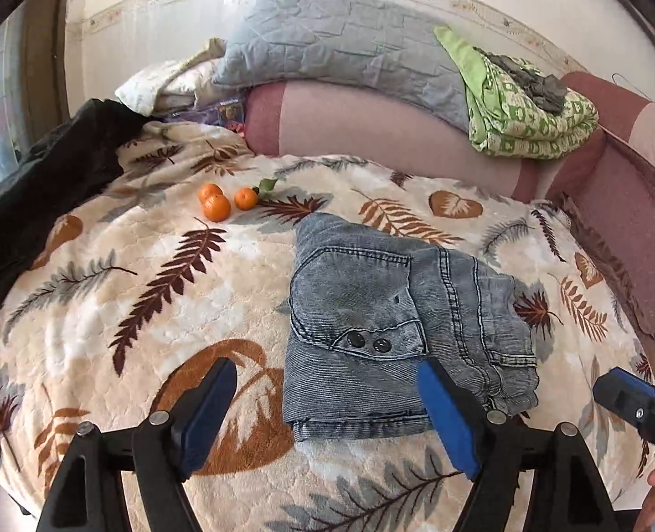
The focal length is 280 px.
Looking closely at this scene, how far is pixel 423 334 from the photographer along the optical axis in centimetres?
21.4

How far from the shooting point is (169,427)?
6.1cm

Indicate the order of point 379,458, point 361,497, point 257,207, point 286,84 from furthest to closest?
point 286,84 > point 257,207 > point 379,458 > point 361,497

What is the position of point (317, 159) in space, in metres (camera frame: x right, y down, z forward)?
(-0.021, -0.229, 0.571)

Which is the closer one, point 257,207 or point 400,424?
point 400,424

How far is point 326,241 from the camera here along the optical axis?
269 millimetres

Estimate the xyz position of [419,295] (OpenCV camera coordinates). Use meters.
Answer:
(0.084, 0.026, 0.245)

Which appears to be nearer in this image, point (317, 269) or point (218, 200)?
point (317, 269)

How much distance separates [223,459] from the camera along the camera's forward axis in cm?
15.1

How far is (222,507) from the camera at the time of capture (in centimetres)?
12.4

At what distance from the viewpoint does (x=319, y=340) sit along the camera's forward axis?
0.205 meters

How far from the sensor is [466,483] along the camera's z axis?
5.87 inches

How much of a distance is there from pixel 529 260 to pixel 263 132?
0.602m

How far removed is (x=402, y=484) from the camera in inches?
5.99

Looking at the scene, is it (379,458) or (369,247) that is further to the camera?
(369,247)

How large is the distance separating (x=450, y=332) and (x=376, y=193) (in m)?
0.320

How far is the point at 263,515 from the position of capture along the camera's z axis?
0.126m

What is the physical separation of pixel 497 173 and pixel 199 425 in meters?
0.759

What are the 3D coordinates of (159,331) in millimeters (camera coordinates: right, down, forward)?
(-158, 59, 223)

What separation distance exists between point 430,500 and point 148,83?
2.890 ft

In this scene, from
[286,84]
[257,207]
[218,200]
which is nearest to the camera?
[218,200]

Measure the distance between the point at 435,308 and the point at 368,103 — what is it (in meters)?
0.509

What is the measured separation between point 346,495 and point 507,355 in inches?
6.84
